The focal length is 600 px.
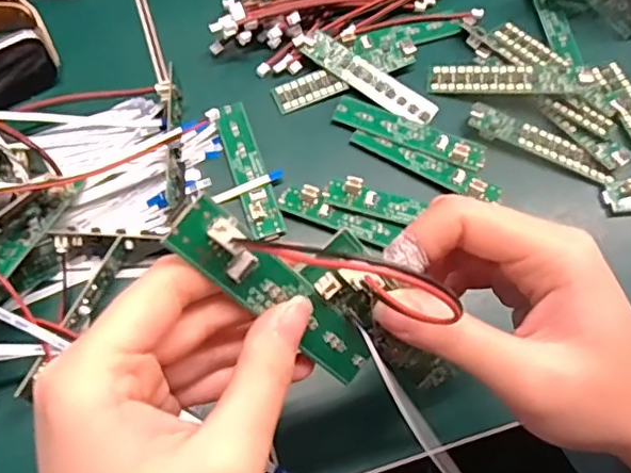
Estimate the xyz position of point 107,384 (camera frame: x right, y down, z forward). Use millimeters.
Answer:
(-51, 36, 143)

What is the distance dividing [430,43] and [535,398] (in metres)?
0.238

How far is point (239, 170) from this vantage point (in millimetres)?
320

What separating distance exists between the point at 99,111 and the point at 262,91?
9.3cm

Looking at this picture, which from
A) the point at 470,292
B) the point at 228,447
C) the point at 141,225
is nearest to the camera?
the point at 228,447

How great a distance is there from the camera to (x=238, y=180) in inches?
12.48

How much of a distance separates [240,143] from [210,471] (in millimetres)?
212

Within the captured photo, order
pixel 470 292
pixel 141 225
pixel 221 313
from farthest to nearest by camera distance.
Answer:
pixel 141 225 → pixel 470 292 → pixel 221 313

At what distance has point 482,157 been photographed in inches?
13.03

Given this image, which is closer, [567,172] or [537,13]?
[567,172]

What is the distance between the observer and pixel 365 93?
0.340m

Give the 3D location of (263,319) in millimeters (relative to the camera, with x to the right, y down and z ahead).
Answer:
(-15, 24, 174)

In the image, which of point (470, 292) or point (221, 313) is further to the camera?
point (470, 292)

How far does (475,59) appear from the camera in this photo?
0.352 meters

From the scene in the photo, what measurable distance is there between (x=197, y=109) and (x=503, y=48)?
18.1 cm

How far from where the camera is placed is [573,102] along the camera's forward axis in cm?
33.8

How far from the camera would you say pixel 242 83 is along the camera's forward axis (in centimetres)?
34.4

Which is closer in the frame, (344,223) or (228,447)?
(228,447)

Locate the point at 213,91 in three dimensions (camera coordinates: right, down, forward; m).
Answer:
(-0.059, -0.084, 0.340)

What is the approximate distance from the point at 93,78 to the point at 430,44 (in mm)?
199

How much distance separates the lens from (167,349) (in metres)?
0.167

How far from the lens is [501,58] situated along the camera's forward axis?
350 mm

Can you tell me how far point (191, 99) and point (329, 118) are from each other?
0.261 ft
